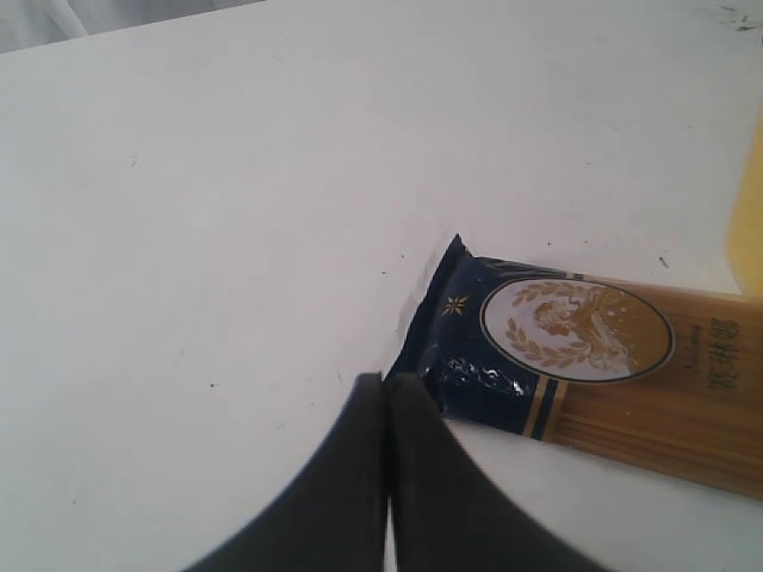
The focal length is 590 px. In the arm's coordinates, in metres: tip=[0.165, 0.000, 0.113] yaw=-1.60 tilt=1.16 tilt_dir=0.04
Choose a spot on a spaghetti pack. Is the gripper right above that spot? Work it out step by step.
Spaghetti pack: pixel (571, 356)
Going straight down, the gripper lands: below the picture
Gap right in the picture ≈ 0.059 m
Gap up in the picture ≈ 0.074 m
Picture right, in the arm's axes = (cos(yaw), sin(yaw)) = (cos(-1.60), sin(-1.60)) = (-0.029, -1.000)
Picture up, in the arm's axes = (-sin(yaw), cos(yaw)) = (1.000, -0.029)
Move = gap right × picture right + gap up × picture up = 0.059 × (-0.029, -1.000) + 0.074 × (1.000, -0.029) = (0.072, -0.061) m
New position = tip + move = (0.165, 0.000) + (0.072, -0.061) = (0.237, -0.061) m
Distance to move = √(0.072² + (-0.061)²) = 0.094 m
Lined up (within 0.02 m)? 0.094 ≥ 0.02, so no
